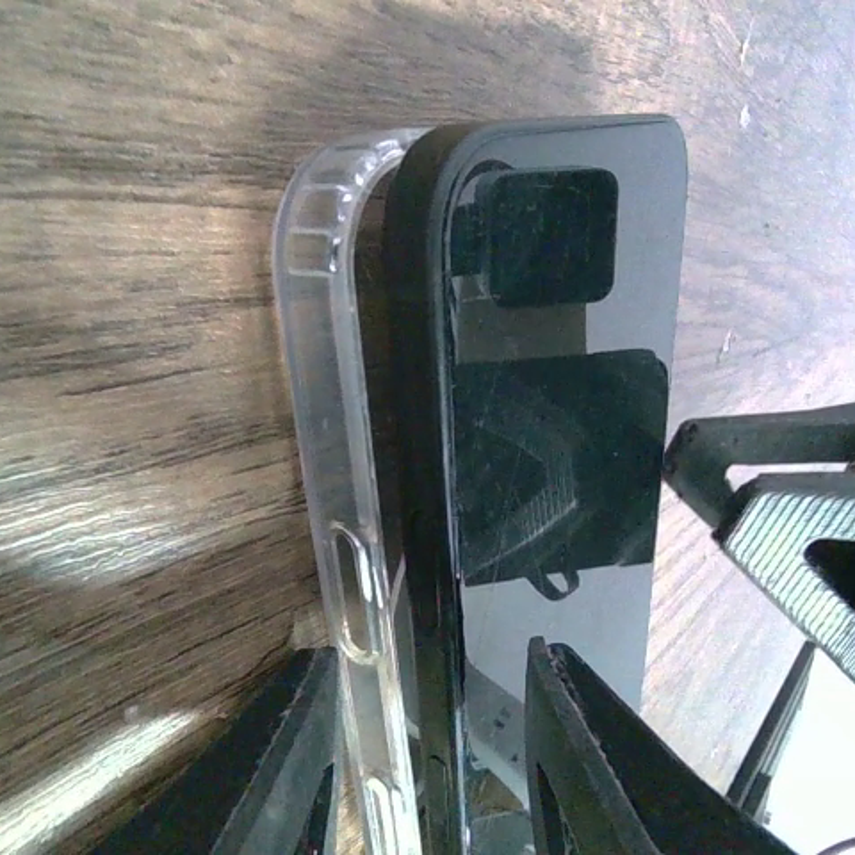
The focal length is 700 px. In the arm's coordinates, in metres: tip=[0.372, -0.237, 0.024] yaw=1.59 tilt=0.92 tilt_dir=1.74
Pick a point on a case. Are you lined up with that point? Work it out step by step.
Case: at (328, 191)
Going straight down, the gripper lands at: (433, 687)
Error right in the picture: about -0.008 m
Error up in the picture: about 0.063 m
Picture right, in the arm's axes = (cos(yaw), sin(yaw)) = (cos(1.59), sin(1.59)) = (-0.019, 1.000)
Picture up, in the arm's axes = (-sin(yaw), cos(yaw)) = (-1.000, -0.019)
Move = error right * picture right + error up * picture up = -0.008 * (-0.019, 1.000) + 0.063 * (-1.000, -0.019) = (-0.063, -0.009) m
Goal = tip + move = (0.372, -0.237) + (-0.063, -0.009) = (0.309, -0.246) m
Length of the move = sqrt((-0.063)^2 + (-0.009)^2) = 0.064 m
Lined up (within 0.02 m)? 0.064 >= 0.02, so no
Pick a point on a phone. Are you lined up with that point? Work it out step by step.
Phone: at (535, 232)
Going straight down, the gripper lands at: (433, 687)
Error right in the picture: about 0.018 m
Error up in the picture: about 0.059 m
Picture right, in the arm's axes = (cos(yaw), sin(yaw)) = (cos(1.59), sin(1.59)) = (-0.019, 1.000)
Picture up, in the arm's axes = (-sin(yaw), cos(yaw)) = (-1.000, -0.019)
Move = error right * picture right + error up * picture up = 0.018 * (-0.019, 1.000) + 0.059 * (-1.000, -0.019) = (-0.059, 0.017) m
Goal = tip + move = (0.372, -0.237) + (-0.059, 0.017) = (0.313, -0.220) m
Length of the move = sqrt((-0.059)^2 + 0.017^2) = 0.061 m
Lined up (within 0.02 m)? 0.061 >= 0.02, so no
